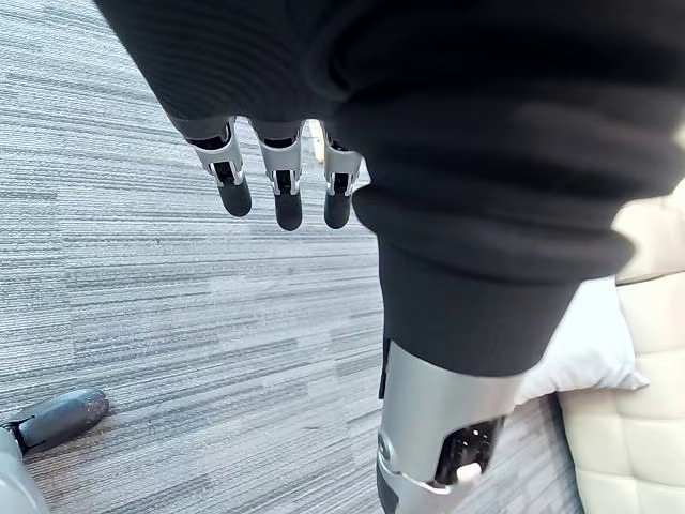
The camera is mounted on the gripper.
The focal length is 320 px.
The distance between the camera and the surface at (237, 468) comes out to 23 inches.
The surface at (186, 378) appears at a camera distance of 23 inches.
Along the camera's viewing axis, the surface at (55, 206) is 21 inches out.
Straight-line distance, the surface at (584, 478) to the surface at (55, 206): 66 inches.
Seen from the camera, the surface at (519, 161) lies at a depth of 2 inches.
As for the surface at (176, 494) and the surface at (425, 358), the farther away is the surface at (176, 494).
